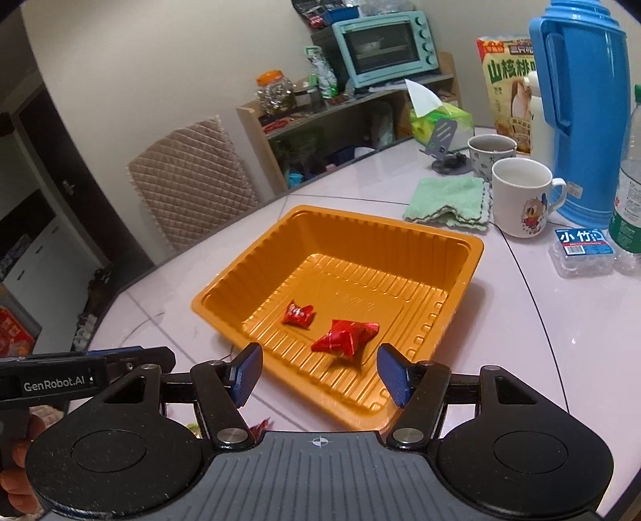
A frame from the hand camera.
The distance between the lens and the orange plastic tray near <473, 245> is 27 cm.
The green cloth near <449, 198> lies at roughly 40 cm from the camera.
Of the spot at <203, 168> and the spot at <375, 209>, the more remote from the camera is the spot at <203, 168>.
The estimated depth of the spot at <168, 111> from the camera is 105 cm.
The z-distance from the camera to the spot at <111, 69> is 83 cm.
The camera sees the spot at <295, 131> at a depth of 131 cm.
